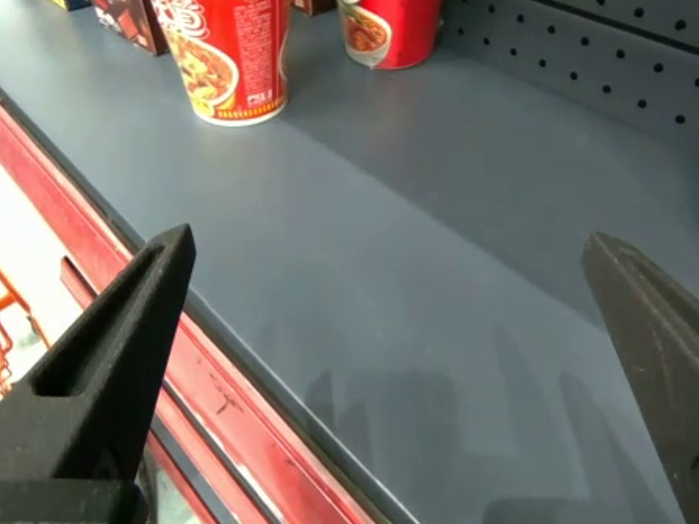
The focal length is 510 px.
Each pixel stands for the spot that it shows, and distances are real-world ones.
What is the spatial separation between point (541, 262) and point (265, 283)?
142mm

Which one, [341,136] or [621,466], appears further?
[341,136]

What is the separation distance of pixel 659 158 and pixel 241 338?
0.928 ft

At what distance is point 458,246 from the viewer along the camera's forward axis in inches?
10.66

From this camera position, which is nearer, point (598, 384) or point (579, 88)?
point (598, 384)

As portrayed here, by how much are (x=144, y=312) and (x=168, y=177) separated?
0.789 ft

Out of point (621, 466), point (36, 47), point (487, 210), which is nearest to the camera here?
point (621, 466)

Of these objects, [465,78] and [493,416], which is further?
[465,78]

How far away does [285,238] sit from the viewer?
27.6 cm

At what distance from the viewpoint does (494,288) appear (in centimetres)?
25.3

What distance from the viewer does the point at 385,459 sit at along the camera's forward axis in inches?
7.93

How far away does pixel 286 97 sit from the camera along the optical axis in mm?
376

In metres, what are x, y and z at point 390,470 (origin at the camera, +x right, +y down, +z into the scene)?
(0.016, 0.081, 0.199)

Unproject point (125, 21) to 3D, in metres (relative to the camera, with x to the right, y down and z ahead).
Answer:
(-0.184, -0.198, 0.419)

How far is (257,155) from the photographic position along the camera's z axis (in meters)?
0.327

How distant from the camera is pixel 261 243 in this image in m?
0.275

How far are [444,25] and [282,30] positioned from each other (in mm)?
169

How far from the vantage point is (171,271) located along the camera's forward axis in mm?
108

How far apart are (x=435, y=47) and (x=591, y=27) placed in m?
0.125

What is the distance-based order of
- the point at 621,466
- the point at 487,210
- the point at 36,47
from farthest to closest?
the point at 36,47, the point at 487,210, the point at 621,466

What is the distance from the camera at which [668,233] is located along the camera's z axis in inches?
11.00

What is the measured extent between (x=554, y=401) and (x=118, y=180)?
272mm

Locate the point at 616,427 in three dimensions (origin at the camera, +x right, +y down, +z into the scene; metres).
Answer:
(0.109, 0.067, 0.206)
